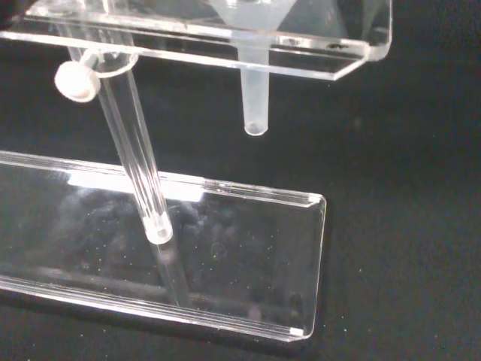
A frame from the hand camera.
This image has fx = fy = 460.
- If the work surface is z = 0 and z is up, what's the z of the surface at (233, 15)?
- Roughly 17.9 cm.
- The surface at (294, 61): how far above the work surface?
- Roughly 17.3 cm.
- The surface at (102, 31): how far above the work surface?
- Roughly 17.5 cm.
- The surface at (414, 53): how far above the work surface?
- Roughly 0.0 cm.
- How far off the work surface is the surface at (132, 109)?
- Roughly 11.3 cm.
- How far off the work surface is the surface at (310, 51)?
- Roughly 17.6 cm.
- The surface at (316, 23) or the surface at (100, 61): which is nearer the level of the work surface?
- The surface at (100, 61).
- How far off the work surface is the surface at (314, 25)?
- Roughly 17.8 cm.
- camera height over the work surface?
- Roughly 24.8 cm.
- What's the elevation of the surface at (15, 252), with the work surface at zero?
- Roughly 0.0 cm.
